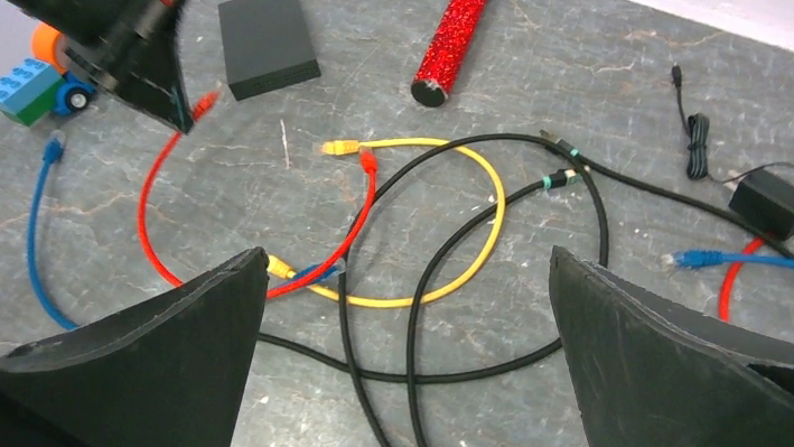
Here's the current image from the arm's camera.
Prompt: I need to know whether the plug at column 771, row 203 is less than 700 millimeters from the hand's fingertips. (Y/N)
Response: Y

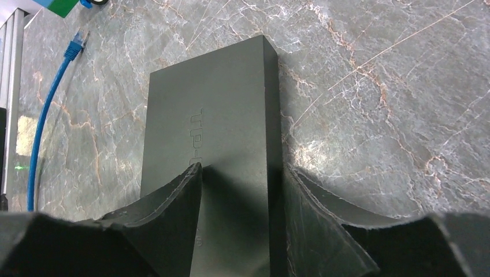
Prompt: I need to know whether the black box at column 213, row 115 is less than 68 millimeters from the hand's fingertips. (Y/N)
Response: Y

